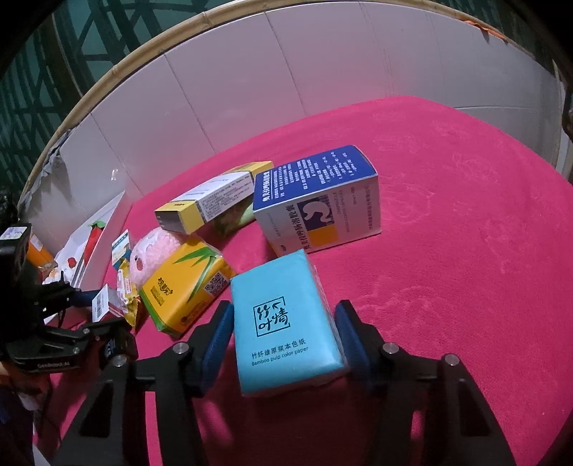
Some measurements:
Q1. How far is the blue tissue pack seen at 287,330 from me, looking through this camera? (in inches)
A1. 3.6 in from the camera.

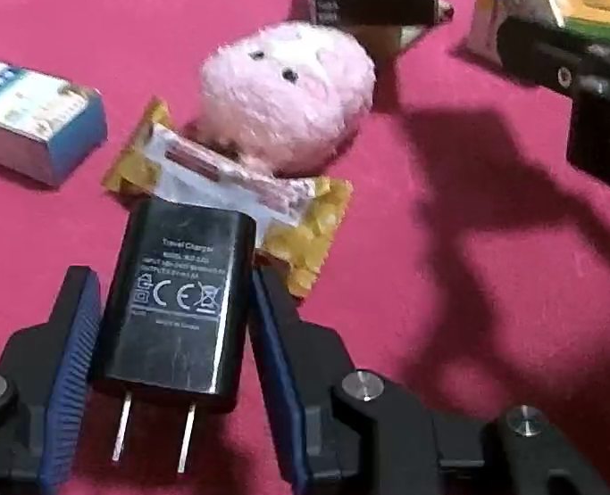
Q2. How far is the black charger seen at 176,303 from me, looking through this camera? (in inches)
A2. 4.0 in from the camera.

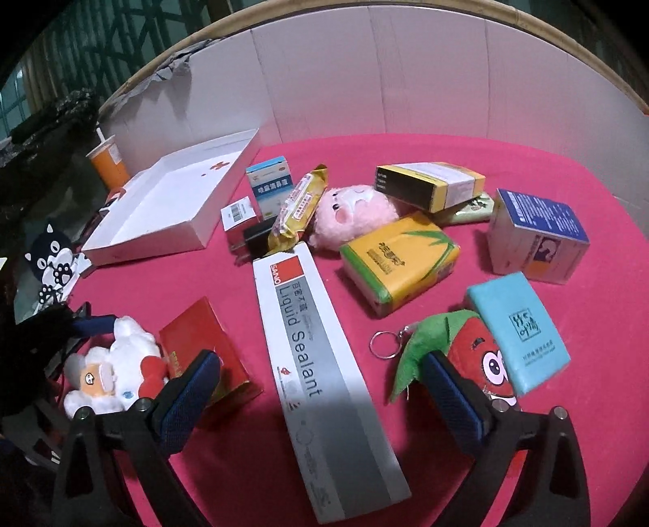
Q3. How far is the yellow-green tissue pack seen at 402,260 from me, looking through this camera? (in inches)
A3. 6.0 in from the camera.

